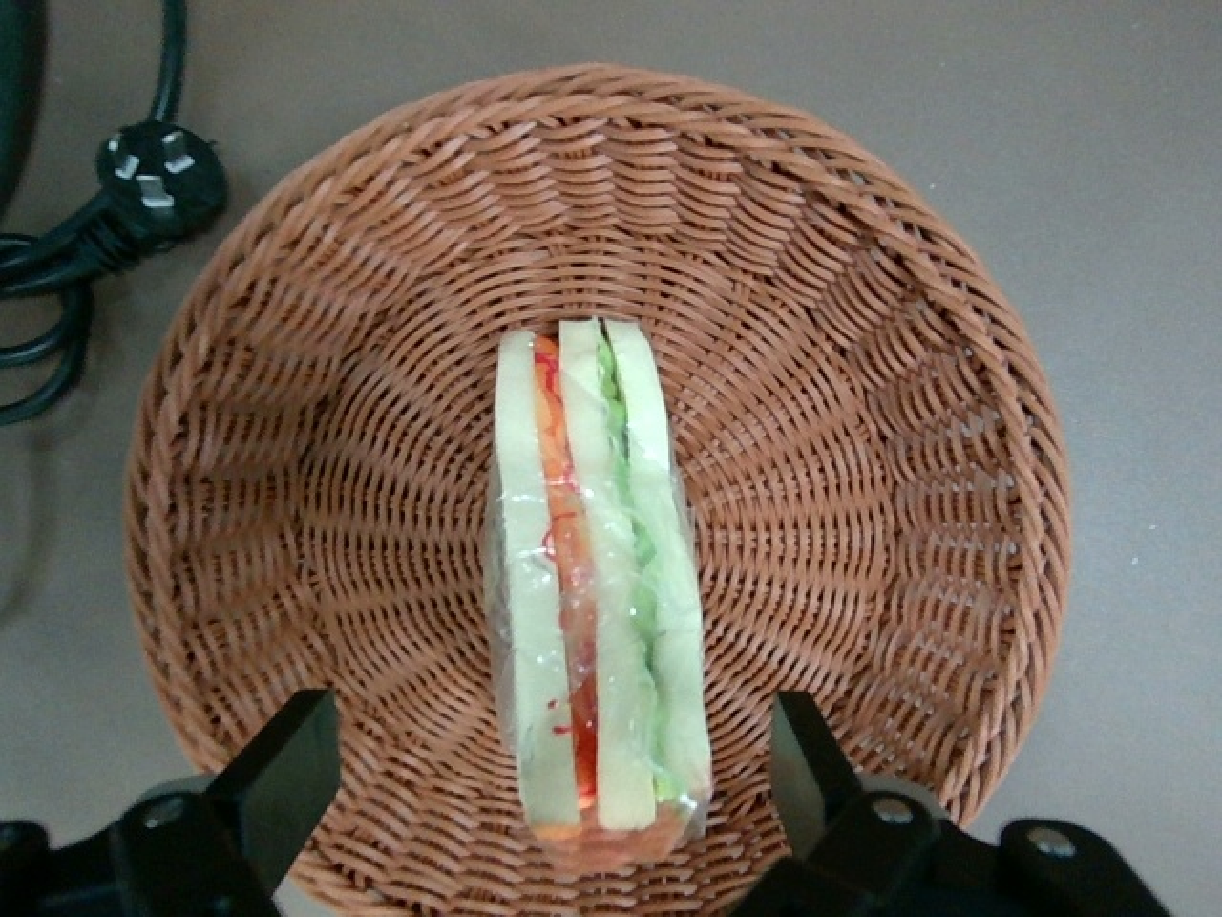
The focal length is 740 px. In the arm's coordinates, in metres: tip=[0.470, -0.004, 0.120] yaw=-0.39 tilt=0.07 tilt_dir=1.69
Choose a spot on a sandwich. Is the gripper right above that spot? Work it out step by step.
Sandwich: pixel (583, 614)
Where the gripper would land: (562, 699)
Error right in the picture ≈ 0.003 m
Error up in the picture ≈ 0.015 m
Picture right, in the arm's axes = (cos(yaw), sin(yaw)) = (cos(-0.39), sin(-0.39)) = (0.925, -0.380)
Picture up, in the arm's axes = (-sin(yaw), cos(yaw)) = (0.380, 0.925)
Move = error right × picture right + error up × picture up = 0.003 × (0.925, -0.380) + 0.015 × (0.380, 0.925) = (0.008, 0.013) m
Goal = tip + move = (0.470, -0.004) + (0.008, 0.013) = (0.478, 0.009) m
Length of the move = √(0.008² + 0.013²) = 0.015 m
Lined up (within 0.02 m)? 0.015 < 0.02, so yes
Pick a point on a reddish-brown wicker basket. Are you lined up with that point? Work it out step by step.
Reddish-brown wicker basket: pixel (896, 476)
Where the gripper would land: (562, 699)
Error right in the picture ≈ 0.108 m
Error up in the picture ≈ 0.038 m
Picture right, in the arm's axes = (cos(yaw), sin(yaw)) = (cos(-0.39), sin(-0.39)) = (0.925, -0.380)
Picture up, in the arm's axes = (-sin(yaw), cos(yaw)) = (0.380, 0.925)
Move = error right × picture right + error up × picture up = 0.108 × (0.925, -0.380) + 0.038 × (0.380, 0.925) = (0.114, -0.006) m
Goal = tip + move = (0.470, -0.004) + (0.114, -0.006) = (0.584, -0.010) m
Length of the move = √(0.114² + (-0.006)²) = 0.114 m
Lined up (within 0.02 m)? 0.114 ≥ 0.02, so no
